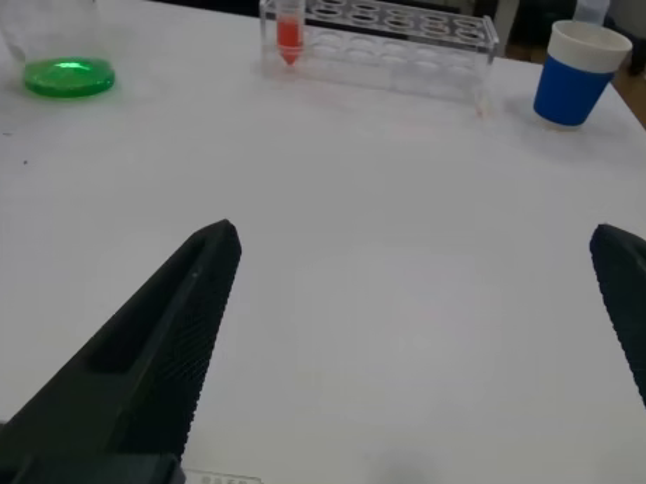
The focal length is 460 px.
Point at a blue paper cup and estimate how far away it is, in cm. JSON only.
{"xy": [589, 49], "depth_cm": 43.0}
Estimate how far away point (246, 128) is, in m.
0.414
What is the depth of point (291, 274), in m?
0.298
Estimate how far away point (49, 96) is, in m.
0.404
